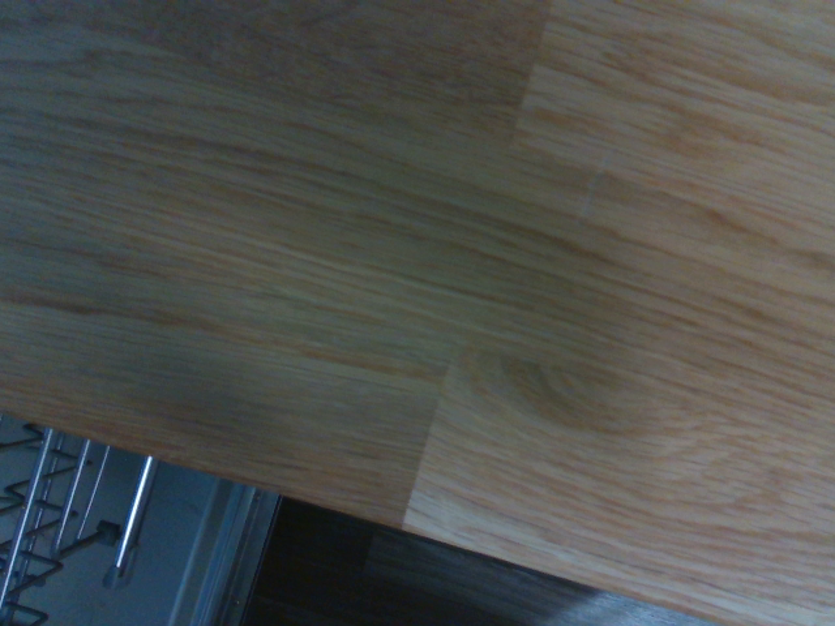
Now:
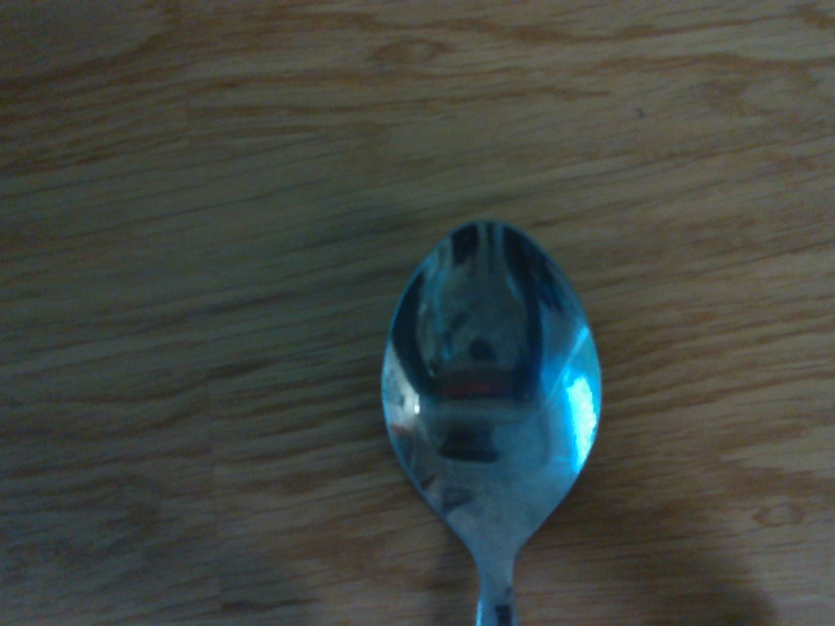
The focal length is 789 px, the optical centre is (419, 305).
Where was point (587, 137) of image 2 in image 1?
out of view
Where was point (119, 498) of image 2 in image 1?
out of view
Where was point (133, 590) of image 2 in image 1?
out of view
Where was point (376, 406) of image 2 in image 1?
out of view
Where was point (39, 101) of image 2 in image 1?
out of view
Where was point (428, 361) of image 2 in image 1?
out of view
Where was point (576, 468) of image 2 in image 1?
out of view
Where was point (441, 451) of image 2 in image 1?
out of view
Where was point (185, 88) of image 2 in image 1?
out of view
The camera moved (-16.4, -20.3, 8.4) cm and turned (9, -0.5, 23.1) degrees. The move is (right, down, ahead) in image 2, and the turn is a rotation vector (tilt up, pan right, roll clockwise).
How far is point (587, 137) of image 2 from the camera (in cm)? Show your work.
In image 1: out of view, so can't triangulate
Depth by eye ≈ 17.6 cm
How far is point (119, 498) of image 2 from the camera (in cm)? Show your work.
In image 1: out of view, so can't triangulate
Depth by eye ≈ 16.6 cm
